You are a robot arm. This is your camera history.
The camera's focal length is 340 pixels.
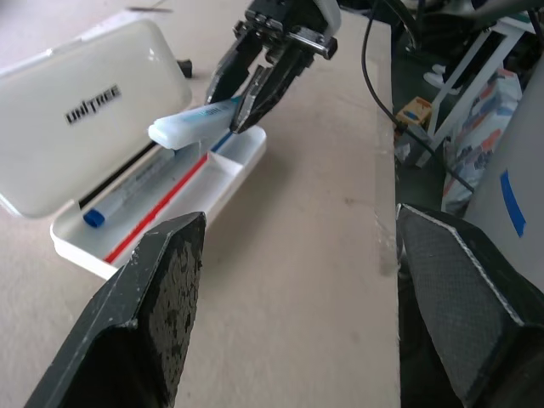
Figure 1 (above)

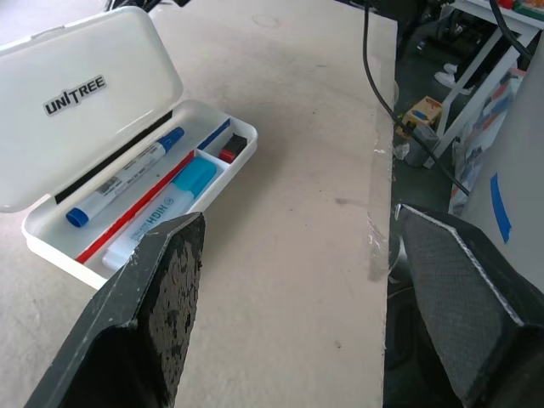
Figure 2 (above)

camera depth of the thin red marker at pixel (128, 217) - 24 centimetres
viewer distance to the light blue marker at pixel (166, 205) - 25 centimetres
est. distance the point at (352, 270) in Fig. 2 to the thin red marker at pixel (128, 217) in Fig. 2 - 17 centimetres
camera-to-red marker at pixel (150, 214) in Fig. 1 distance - 25 centimetres
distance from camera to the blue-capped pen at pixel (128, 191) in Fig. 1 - 26 centimetres
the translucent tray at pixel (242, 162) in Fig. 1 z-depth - 31 centimetres
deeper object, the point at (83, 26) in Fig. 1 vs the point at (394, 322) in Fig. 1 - the point at (83, 26) in Fig. 1
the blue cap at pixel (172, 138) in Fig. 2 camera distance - 30 centimetres
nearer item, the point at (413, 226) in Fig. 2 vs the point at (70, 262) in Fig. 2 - the point at (413, 226) in Fig. 2
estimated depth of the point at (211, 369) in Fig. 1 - 19 centimetres
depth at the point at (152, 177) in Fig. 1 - 27 centimetres
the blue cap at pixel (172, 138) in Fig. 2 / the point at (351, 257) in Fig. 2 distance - 18 centimetres
